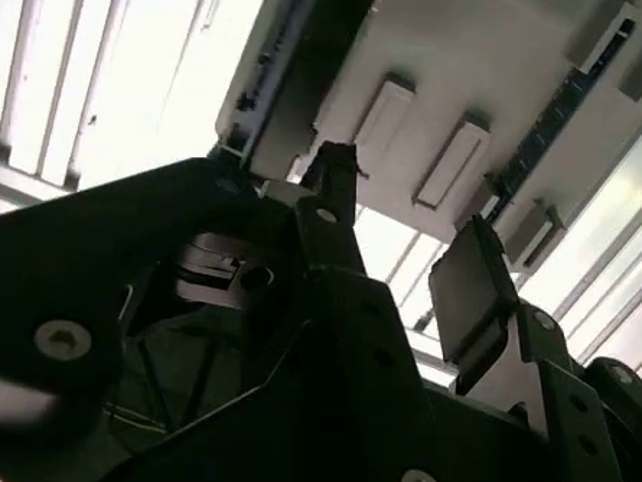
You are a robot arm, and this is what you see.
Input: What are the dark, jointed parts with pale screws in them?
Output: Parts of a gripper
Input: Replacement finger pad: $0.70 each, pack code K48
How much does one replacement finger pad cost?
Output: $0.70
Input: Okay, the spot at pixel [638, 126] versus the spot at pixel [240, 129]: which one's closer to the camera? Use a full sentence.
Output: Comparing how far the spot at pixel [638, 126] and the spot at pixel [240, 129] are from the camera, the nearer is the spot at pixel [240, 129].
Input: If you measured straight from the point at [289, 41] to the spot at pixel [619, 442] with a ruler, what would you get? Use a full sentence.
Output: The real-world distance between the point at [289, 41] and the spot at pixel [619, 442] is approximately 12.0 cm.
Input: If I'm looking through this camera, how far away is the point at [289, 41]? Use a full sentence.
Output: In camera coordinates, the point at [289, 41] has a depth of 15.0 cm.
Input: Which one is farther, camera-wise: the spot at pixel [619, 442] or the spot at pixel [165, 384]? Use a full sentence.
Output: From the camera's viewpoint, the farther of the spot at pixel [619, 442] and the spot at pixel [165, 384] is the spot at pixel [165, 384].
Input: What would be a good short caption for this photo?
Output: Looking up past a robot gripper
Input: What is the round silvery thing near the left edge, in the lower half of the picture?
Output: It looks like the head of a screw or bolt set into a black part.
